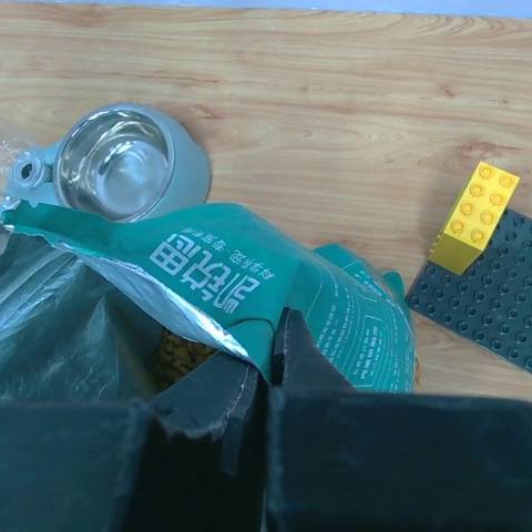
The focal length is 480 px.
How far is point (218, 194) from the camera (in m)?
0.513
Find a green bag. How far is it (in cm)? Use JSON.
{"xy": [206, 266], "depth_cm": 12.8}
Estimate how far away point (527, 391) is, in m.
0.424
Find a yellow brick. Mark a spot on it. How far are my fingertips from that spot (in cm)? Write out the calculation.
Where the fingertips would meet: at (270, 320), depth ≈ 14.9 cm
Yellow brick: at (488, 191), depth ≈ 35.7 cm
Ahead = object depth - fingertip depth = 35.7 - 14.9 = 20.8 cm
Right of the fingertips ≈ 15.6 cm
Down from the fingertips ≈ -7.2 cm
Distance = √(ahead² + right² + down²) = √(20.8² + 15.6² + (-7.2)²) = 27.0 cm
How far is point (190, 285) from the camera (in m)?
0.122
